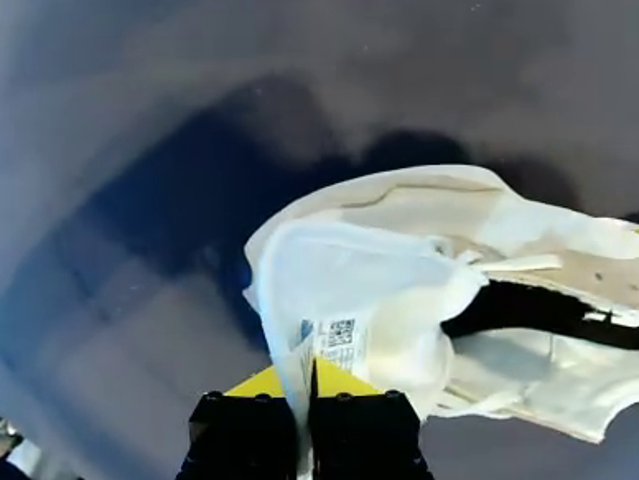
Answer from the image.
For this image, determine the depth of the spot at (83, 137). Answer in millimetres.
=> The camera depth at the spot at (83, 137) is 232 millimetres.
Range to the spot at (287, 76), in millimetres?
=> The spot at (287, 76) is at a depth of 200 millimetres.
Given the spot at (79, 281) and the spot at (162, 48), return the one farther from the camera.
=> Between the spot at (162, 48) and the spot at (79, 281), the one that lies farther from the camera is the spot at (79, 281).
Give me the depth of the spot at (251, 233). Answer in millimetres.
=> In this image, the depth of the spot at (251, 233) is roughly 220 millimetres.
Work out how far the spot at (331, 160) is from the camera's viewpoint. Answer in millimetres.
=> The z-distance from the camera to the spot at (331, 160) is 205 millimetres.
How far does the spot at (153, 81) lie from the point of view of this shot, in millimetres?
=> Measured from the camera, the spot at (153, 81) is 215 millimetres away.
